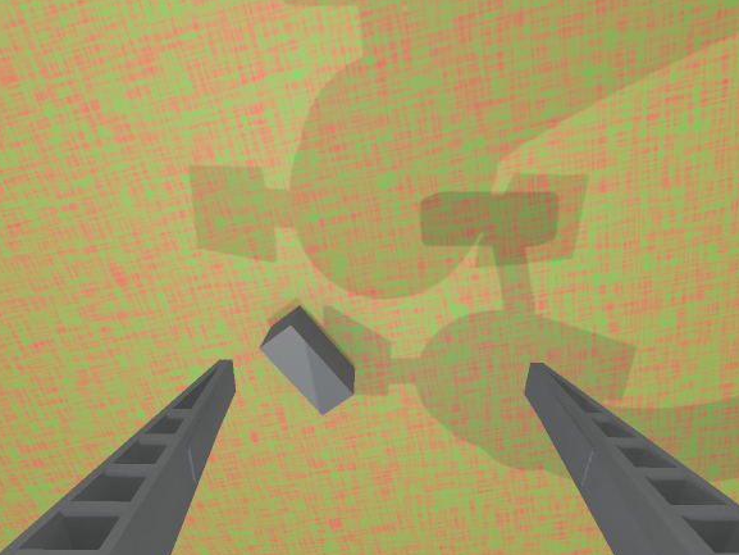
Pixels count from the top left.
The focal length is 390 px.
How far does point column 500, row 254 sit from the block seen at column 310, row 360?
Straight line: 11.3 centimeters.
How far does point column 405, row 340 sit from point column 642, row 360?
Straight line: 13.5 centimeters.
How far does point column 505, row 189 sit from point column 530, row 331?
Straight line: 8.1 centimeters.
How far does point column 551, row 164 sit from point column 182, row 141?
Straight line: 18.3 centimeters.
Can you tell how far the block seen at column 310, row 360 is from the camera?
Estimated at 20.0 centimeters.
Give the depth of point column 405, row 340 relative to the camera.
Approximately 22.6 centimeters.
